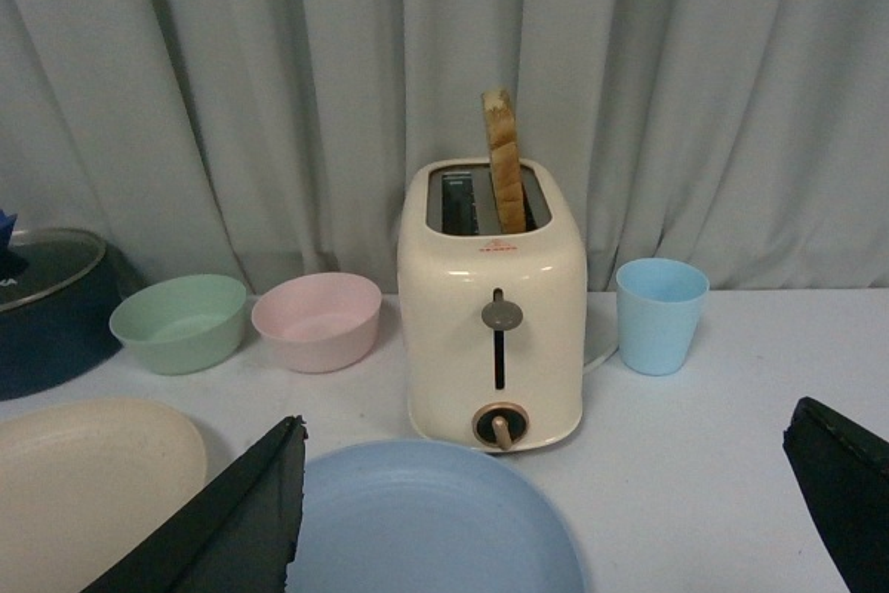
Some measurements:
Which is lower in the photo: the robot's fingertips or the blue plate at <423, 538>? The blue plate at <423, 538>.
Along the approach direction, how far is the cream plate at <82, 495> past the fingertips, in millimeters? 203 mm.
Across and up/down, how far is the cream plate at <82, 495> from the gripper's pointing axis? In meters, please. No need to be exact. 0.28 m to the left, 0.26 m down.
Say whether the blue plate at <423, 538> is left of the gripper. Yes.
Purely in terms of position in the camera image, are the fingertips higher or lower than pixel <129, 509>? Higher.
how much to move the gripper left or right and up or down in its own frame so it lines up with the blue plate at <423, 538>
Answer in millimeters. 41 mm to the left, 253 mm down.
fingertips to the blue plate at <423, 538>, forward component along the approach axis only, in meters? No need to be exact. 0.17 m.
